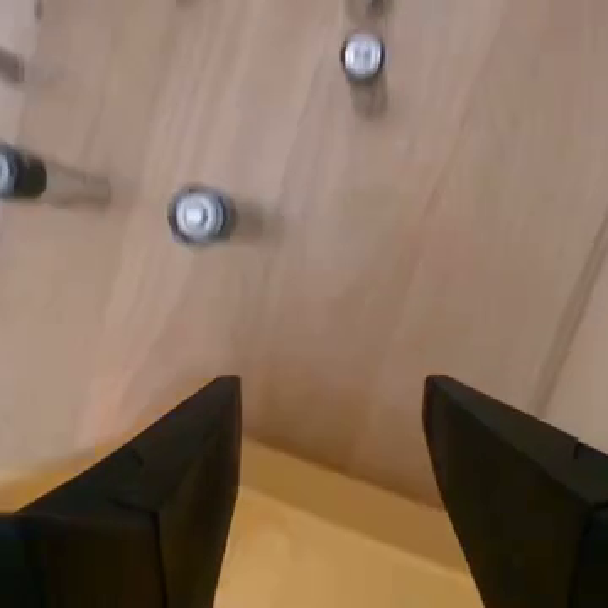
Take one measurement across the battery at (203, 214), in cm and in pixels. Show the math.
Real span ≈ 1.5 cm
Edge pixels: (203, 188), (203, 244)
Apparent span = 244 - 188 = 56 px
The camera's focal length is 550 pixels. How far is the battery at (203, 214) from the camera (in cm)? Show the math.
Distance from the camera = focal length × real span / apparent span = 550 × 1.5 / 56 = 14.7 cm
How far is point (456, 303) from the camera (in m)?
0.177
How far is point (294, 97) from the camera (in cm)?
17.8
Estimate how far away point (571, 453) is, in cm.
7.4
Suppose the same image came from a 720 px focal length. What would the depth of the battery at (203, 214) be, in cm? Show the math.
Distance from the camera = focal length × real span / apparent span = 720 × 1.5 / 56 = 19.3 cm
